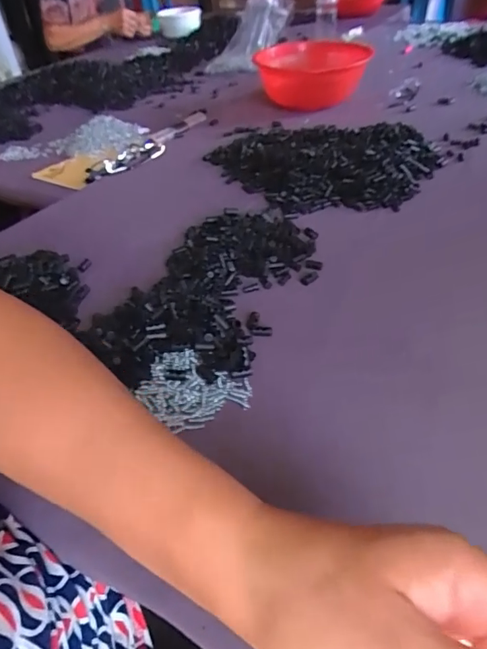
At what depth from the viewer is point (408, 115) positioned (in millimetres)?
907

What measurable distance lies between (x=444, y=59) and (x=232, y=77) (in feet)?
1.90

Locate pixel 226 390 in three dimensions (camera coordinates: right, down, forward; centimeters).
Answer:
(-1.5, 5.5, 38.1)

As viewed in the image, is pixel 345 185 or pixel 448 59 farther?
pixel 448 59

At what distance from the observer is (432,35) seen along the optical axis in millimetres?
1400

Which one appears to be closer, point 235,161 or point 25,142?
point 235,161

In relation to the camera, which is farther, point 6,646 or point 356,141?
point 356,141

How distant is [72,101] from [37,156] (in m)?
0.32

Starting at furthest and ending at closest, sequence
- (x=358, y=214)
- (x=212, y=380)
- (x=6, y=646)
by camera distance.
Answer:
(x=358, y=214)
(x=212, y=380)
(x=6, y=646)

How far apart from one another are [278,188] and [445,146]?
1.023 feet

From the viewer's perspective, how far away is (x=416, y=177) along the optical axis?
0.66 metres

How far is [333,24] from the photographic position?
157.8cm

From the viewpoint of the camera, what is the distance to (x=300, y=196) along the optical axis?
62.6 centimetres

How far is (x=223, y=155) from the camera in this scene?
742 millimetres

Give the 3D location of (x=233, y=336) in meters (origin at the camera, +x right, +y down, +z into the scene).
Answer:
(-0.010, 0.011, 0.424)

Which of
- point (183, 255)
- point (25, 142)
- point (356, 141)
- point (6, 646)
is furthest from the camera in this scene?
point (25, 142)

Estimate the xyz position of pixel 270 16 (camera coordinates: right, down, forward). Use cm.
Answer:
(7.5, -86.1, 127.4)

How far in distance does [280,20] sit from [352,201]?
1.00m

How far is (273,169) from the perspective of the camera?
675 mm

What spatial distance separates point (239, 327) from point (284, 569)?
287mm

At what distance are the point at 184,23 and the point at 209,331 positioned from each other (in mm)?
1774

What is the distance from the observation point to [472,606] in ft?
0.51

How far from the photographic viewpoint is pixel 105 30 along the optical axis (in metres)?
1.68
